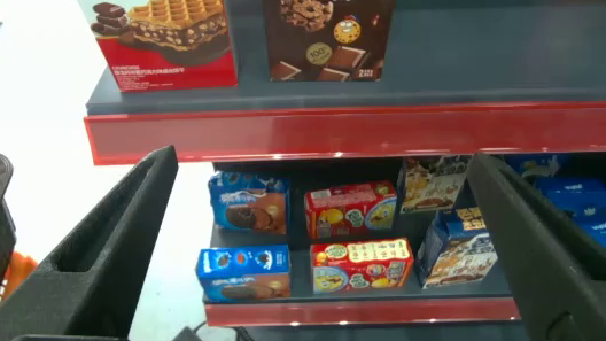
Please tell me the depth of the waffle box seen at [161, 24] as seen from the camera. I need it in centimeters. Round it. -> Its depth is about 26 cm.
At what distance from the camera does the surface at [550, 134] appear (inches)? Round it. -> The surface at [550, 134] sits about 12 in away.
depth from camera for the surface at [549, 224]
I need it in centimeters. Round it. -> 9 cm, roughly.
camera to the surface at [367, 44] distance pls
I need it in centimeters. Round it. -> Roughly 29 cm.
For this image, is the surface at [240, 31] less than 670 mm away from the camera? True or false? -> true
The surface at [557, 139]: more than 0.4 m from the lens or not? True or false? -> false
